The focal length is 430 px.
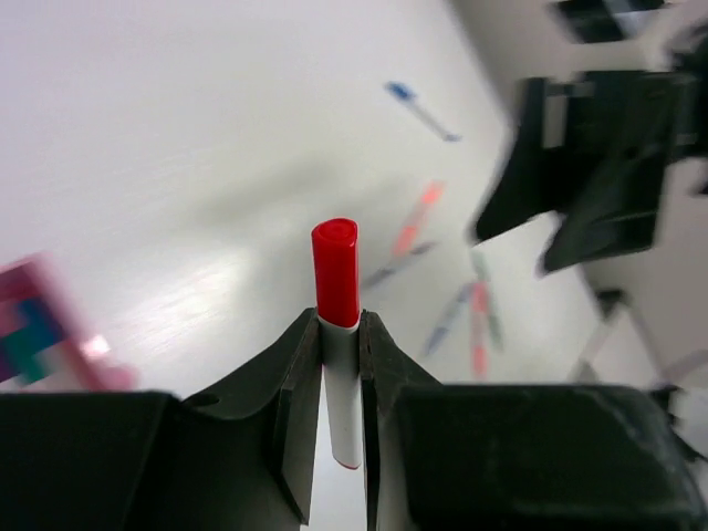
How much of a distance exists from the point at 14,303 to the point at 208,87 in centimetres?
25.4

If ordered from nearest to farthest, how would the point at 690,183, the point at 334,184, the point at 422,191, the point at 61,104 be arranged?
the point at 61,104, the point at 334,184, the point at 422,191, the point at 690,183

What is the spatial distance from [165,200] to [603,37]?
358 mm

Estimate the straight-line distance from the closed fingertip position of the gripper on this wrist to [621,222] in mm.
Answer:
215

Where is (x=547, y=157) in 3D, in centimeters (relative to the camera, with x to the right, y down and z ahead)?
(13.6, -7.8, 31.2)

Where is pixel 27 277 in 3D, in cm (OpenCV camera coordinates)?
(-24.4, 0.8, 31.5)

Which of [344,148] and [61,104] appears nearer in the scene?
[61,104]

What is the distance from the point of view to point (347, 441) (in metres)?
0.155

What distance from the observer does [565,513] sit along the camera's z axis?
0.028 m

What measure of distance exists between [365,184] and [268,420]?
46.5 centimetres

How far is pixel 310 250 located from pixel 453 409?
422 mm

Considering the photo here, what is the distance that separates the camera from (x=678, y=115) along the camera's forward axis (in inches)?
9.42

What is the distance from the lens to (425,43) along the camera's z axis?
0.627m

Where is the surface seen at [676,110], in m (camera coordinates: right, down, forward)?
(0.177, -0.087, 0.239)

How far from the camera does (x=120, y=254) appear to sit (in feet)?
1.156

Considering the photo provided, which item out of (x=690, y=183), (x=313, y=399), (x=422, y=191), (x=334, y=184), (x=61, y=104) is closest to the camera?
(x=313, y=399)

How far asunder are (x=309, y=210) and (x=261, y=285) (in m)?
0.099

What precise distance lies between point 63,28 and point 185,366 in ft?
0.997

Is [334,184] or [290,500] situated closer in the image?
[290,500]

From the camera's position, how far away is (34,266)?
1.046ft

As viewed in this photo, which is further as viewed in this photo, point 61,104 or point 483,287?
point 483,287

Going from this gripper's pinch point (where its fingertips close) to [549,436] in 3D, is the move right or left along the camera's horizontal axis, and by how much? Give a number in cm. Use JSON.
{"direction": "right", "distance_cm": 2.1}

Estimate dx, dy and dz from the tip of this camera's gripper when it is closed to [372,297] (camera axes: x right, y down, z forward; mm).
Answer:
(22, 16, 333)

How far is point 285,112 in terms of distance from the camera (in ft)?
1.538

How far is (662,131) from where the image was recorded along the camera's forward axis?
9.69 inches

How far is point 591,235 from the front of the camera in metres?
0.261

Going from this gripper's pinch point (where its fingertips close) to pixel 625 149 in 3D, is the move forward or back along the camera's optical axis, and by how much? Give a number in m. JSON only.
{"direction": "forward", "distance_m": 0.108}
